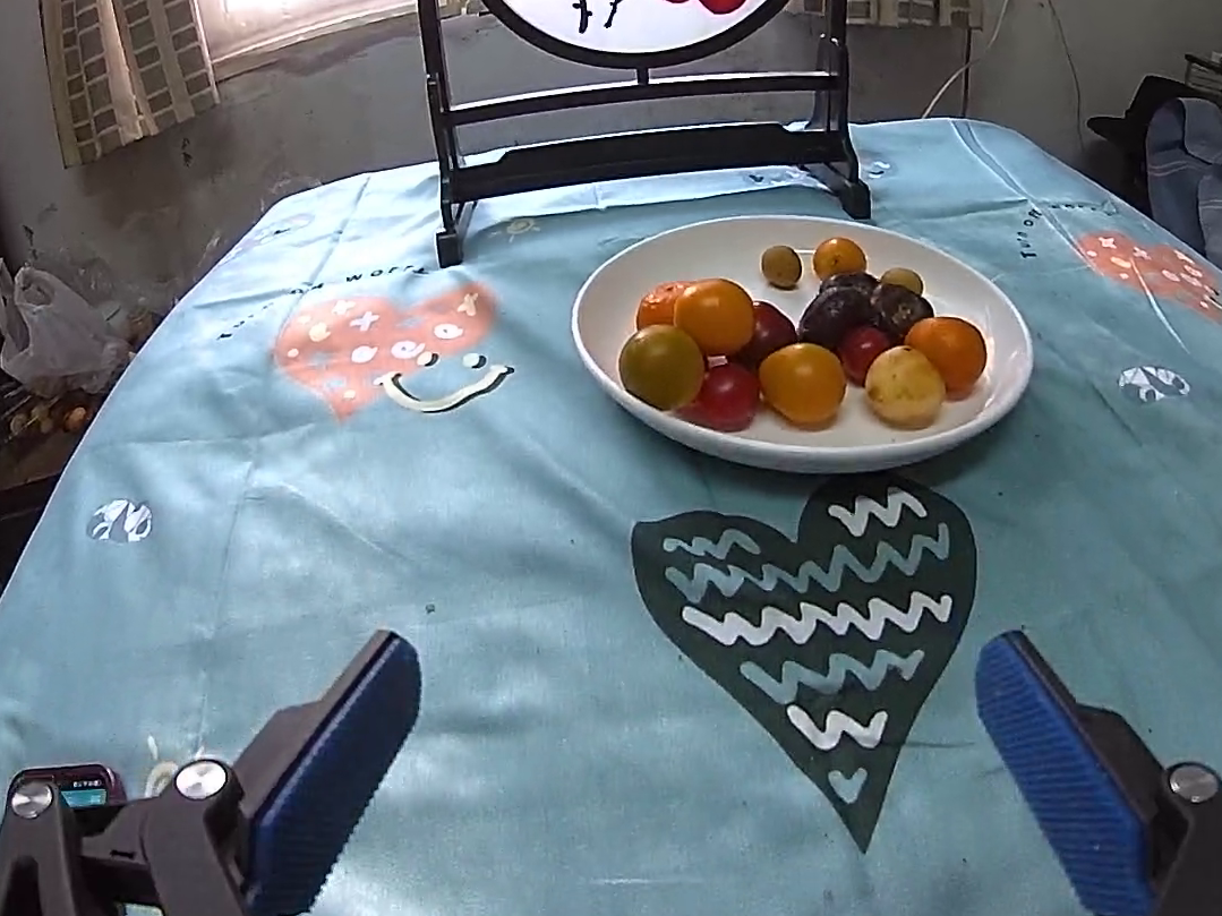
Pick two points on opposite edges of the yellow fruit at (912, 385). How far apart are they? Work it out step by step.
True size ≈ 3.7 cm
Edge pixels: (874, 415), (934, 368)
Size in the image = √((934 - 874)² + (415 - 368)²) = 76 px
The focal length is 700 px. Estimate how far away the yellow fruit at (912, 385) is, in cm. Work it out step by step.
Distance from the camera = focal length · true size / size in the image = 700 · 3.7 / 76 = 34.1 cm
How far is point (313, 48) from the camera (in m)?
0.924
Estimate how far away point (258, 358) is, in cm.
39.3
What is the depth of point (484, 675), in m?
0.245
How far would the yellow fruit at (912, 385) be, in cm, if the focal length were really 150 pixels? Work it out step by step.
Distance from the camera = focal length · true size / size in the image = 150 · 3.7 / 76 = 7.3 cm
